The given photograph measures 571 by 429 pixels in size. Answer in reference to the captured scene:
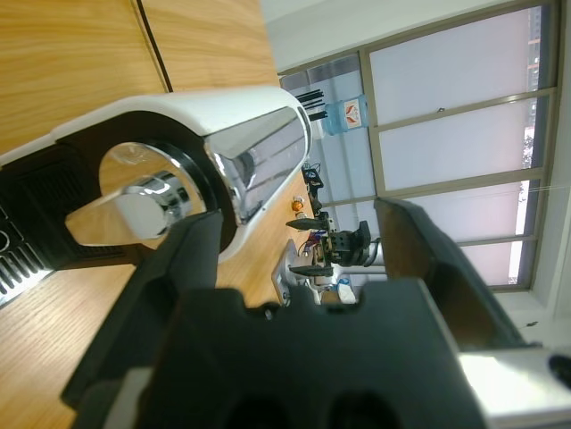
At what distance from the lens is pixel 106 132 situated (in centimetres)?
14.1

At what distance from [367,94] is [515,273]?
2434 millimetres

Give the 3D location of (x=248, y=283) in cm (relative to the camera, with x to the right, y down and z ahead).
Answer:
(-9.2, 11.1, 56.6)

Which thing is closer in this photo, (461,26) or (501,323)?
(501,323)

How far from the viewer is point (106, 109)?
136mm

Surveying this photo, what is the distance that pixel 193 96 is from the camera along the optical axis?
5.77 inches

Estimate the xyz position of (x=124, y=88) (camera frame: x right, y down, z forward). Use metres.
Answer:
(-0.209, -0.180, 0.329)

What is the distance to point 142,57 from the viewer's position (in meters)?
0.359

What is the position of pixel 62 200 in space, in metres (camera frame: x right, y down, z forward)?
(-0.153, -0.021, 0.175)

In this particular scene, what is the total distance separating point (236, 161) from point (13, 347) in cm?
23.7

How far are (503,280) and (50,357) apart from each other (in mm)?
3677

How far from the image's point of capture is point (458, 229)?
9.038ft

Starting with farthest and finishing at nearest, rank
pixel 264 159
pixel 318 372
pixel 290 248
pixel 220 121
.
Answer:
pixel 290 248, pixel 264 159, pixel 220 121, pixel 318 372

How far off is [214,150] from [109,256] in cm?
12.6

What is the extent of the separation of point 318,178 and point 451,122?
1260mm

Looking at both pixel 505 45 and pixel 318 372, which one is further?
pixel 505 45

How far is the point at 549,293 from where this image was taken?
2.506 m

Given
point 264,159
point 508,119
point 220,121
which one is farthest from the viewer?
point 508,119

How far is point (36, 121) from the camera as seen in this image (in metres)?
0.234

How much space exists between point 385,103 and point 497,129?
3.223 feet

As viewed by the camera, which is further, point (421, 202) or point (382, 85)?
point (421, 202)

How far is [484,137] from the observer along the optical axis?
2334mm

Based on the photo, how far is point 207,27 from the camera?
52.0 cm
